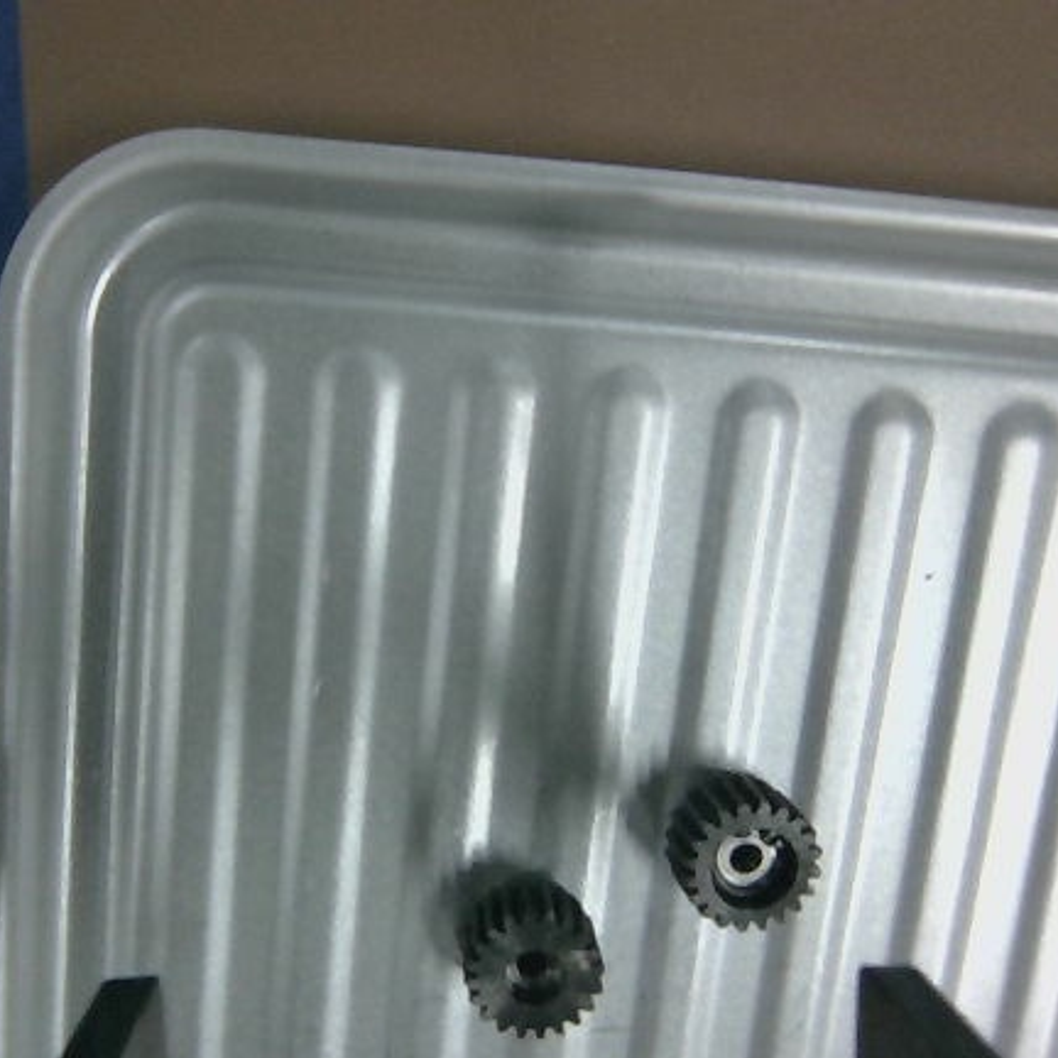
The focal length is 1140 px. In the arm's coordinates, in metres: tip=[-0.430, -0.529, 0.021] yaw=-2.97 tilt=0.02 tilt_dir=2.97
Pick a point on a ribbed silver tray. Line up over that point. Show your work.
Ribbed silver tray: pixel (449, 495)
Spot straight below the gripper: (496, 960)
Error right in the image ≈ -0.005 m
Error up in the image ≈ 0.070 m
Image right, in the arm's axes = (cos(yaw), sin(yaw)) = (cos(-2.97), sin(-2.97)) = (-0.985, -0.171)
Image up, in the arm's axes = (-sin(yaw), cos(yaw)) = (0.171, -0.985)
Move = error right * image right + error up * image up = -0.005 * (-0.985, -0.171) + 0.070 * (0.171, -0.985) = (0.017, -0.068) m
New position = tip + move = (-0.430, -0.529) + (0.017, -0.068) = (-0.413, -0.597) m
Distance to move = sqrt(0.017^2 + (-0.068)^2) = 0.070 m
Lined up before the move (within 0.02 m)? 0.070 >= 0.02, so no
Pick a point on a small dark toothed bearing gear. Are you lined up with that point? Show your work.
Small dark toothed bearing gear: pixel (743, 851)
Spot straight below the gripper: (496, 960)
Error right in the image ≈ 0.039 m
Error up in the image ≈ 0.015 m
Image right, in the arm's axes = (cos(yaw), sin(yaw)) = (cos(-2.97), sin(-2.97)) = (-0.985, -0.171)
Image up, in the arm's axes = (-sin(yaw), cos(yaw)) = (0.171, -0.985)
Move = error right * image right + error up * image up = 0.039 * (-0.985, -0.171) + 0.015 * (0.171, -0.985) = (-0.036, -0.021) m
New position = tip + move = (-0.430, -0.529) + (-0.036, -0.021) = (-0.466, -0.550) m
Distance to move = sqrt((-0.036)^2 + (-0.021)^2) = 0.042 m
Lined up (within 0.02 m)? 0.042 >= 0.02, so no
